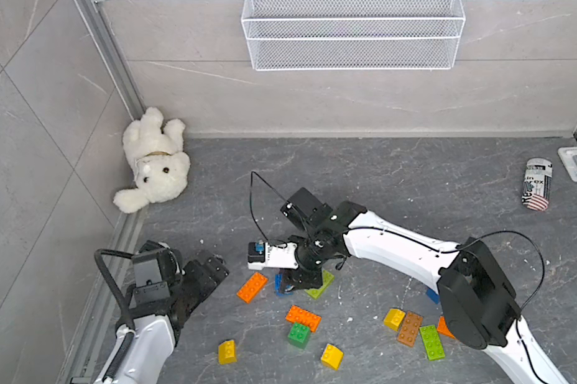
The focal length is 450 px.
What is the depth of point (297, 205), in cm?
78.0
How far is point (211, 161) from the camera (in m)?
1.183
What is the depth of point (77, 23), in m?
0.960
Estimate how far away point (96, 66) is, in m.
1.033
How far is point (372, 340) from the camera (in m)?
0.884
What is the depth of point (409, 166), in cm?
116.5
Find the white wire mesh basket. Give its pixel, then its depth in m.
(420, 34), 0.955 m
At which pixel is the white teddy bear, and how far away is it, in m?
(153, 148), 1.093 m
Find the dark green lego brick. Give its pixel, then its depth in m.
(299, 335), 0.850 m
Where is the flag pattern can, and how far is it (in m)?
(538, 171), 1.112 m
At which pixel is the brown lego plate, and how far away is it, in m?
(413, 323), 0.894 m
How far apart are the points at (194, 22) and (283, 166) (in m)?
0.398
